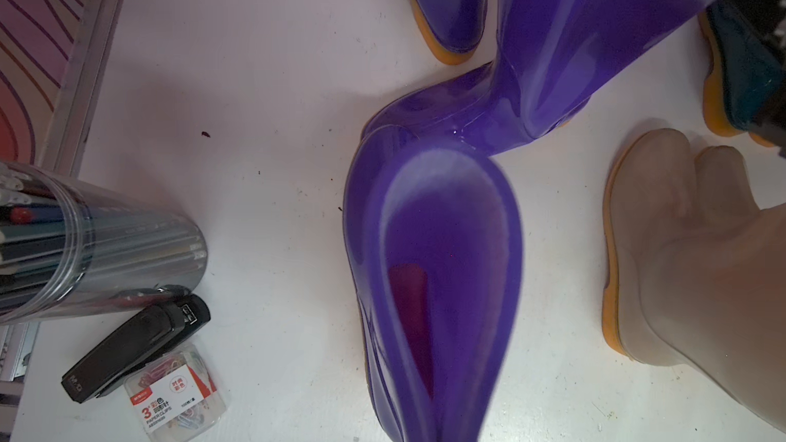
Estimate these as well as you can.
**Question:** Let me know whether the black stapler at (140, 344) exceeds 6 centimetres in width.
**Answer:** no

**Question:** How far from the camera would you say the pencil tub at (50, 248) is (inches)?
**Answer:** 6.8

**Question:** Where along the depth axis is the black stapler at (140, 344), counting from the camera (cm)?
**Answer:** 27.6

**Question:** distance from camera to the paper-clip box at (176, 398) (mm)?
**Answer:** 292

